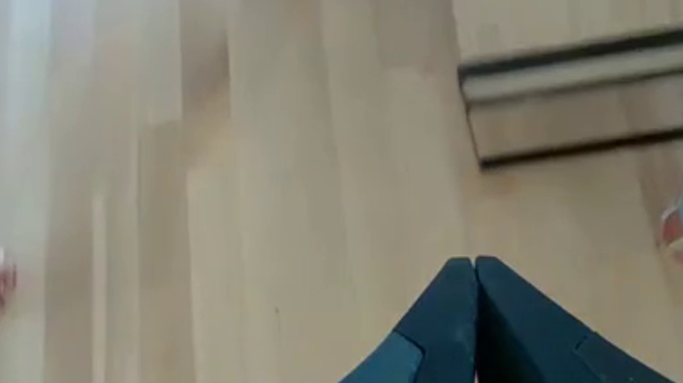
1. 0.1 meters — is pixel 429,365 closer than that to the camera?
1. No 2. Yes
2. Yes
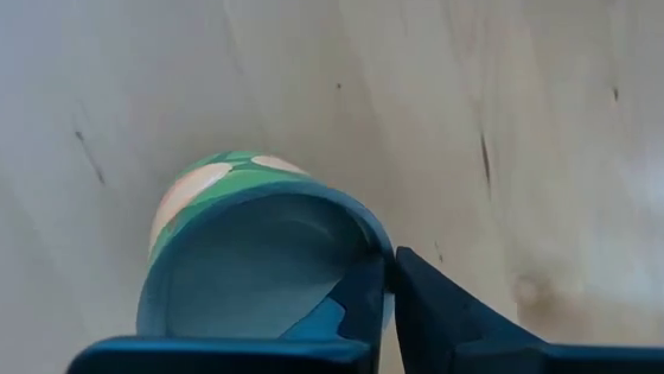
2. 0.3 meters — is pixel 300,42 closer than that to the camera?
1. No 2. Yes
2. Yes
